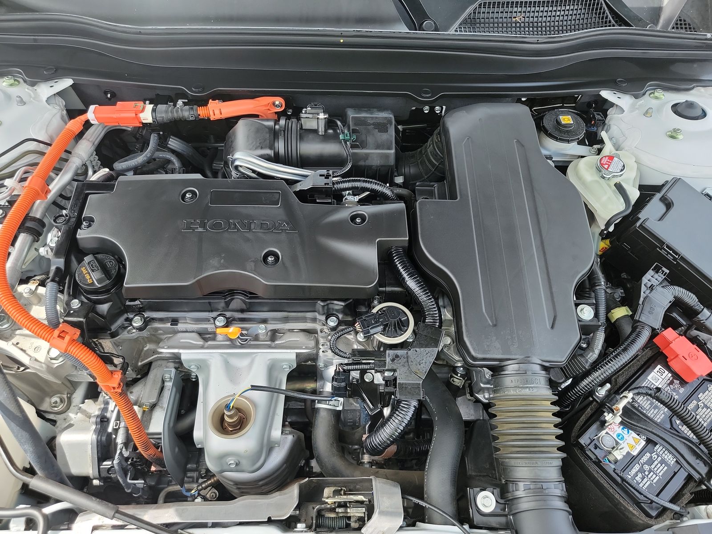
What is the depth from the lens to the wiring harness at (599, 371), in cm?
67.5
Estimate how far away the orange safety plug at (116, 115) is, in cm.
73.2
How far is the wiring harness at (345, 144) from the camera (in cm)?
74.5
